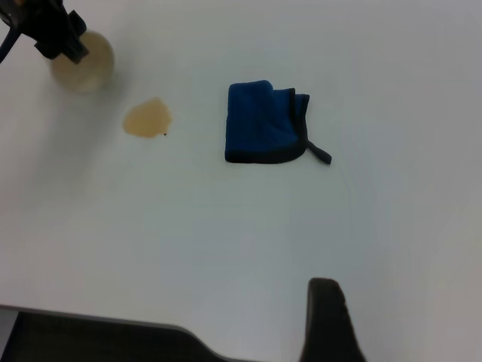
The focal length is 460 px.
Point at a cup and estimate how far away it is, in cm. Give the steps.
Pixel: (83, 65)
Opposite edges: (62, 86), (110, 46)
Apparent size = √((110 - 62)² + (86 - 46)²) = 62 px
Actual size ≈ 8.5 cm
Distance from the camera = focal length × actual size / apparent size = 460 × 8.5 / 62 = 63.1 cm
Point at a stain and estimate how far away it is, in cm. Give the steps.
Pixel: (148, 119)
Opposite edges: (123, 125), (170, 113)
Apparent size = √((170 - 123)² + (125 - 113)²) = 49 px
Actual size ≈ 6.5 cm
Distance from the camera = focal length × actual size / apparent size = 460 × 6.5 / 49 = 61.0 cm
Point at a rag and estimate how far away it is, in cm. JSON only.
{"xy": [263, 122], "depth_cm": 59.1}
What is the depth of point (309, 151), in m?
0.58
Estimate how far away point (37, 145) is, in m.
0.59
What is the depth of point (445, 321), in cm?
46.3
